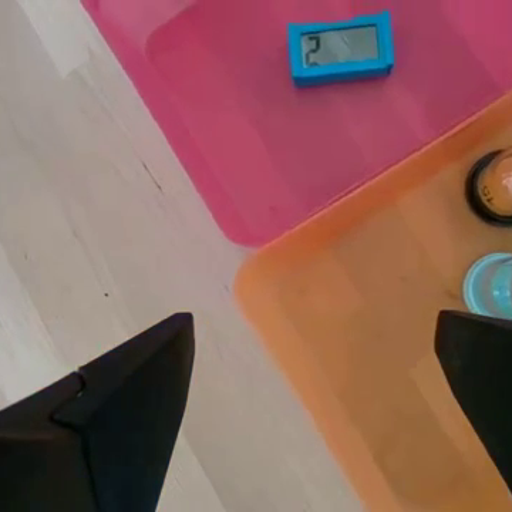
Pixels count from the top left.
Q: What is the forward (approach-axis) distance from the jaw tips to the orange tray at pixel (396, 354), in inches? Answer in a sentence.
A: The axial distance from the jaws to the orange tray at pixel (396, 354) is 5.8 in.
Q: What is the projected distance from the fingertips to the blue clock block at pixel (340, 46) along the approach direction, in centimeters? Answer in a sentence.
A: Along where the gripper points, the separation between its tips and the blue clock block at pixel (340, 46) is 21.6 cm.
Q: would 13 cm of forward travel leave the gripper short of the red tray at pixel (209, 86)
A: yes
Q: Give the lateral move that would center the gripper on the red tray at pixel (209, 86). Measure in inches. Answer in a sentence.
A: To line the gripper up with the red tray at pixel (209, 86), it needs to move 2.2 in left.
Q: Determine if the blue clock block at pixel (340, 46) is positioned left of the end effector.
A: no
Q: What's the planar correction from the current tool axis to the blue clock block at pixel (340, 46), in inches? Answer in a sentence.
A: In gripper coordinates, pointing the fingers straight at the blue clock block at pixel (340, 46) calls for a shift of 1.1 in right and 3.0 in up.
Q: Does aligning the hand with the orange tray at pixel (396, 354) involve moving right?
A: yes
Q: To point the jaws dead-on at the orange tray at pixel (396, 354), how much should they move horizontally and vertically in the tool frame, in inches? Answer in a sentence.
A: Aligning the claw with the orange tray at pixel (396, 354) in the end effector's frame takes 2.4 in right and 3.9 in down.
